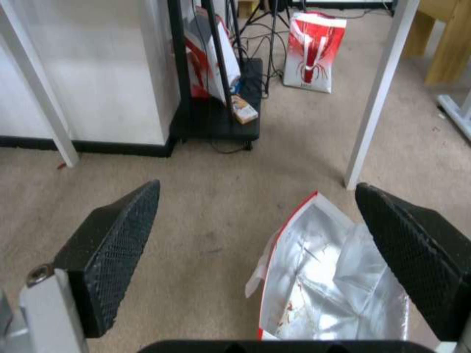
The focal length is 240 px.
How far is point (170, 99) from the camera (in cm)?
110.4
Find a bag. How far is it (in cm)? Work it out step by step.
Location: (316, 32)
Edges: (288, 46), (335, 55)
Span in the image = sqrt((335 - 288)^2 + (55 - 46)^2) = 48 px
Physical span: about 26.6 cm
Depth = focal length * physical span / span in the image = 240 * 26.6 / 48 = 133.0 cm
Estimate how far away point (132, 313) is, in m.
0.683
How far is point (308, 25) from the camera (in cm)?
130.9
